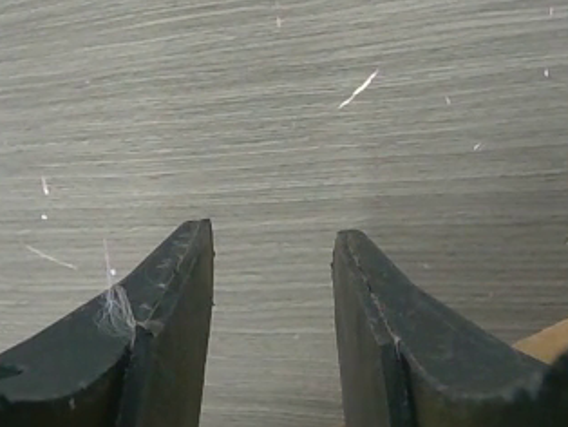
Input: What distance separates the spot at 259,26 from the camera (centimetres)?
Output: 35 centimetres
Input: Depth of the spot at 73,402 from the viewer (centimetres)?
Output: 6 centimetres
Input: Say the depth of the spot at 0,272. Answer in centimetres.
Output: 40 centimetres
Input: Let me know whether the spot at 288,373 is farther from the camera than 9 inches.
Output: yes
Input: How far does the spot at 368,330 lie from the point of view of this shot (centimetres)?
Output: 9 centimetres
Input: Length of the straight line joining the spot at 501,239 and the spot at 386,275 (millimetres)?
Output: 202 millimetres
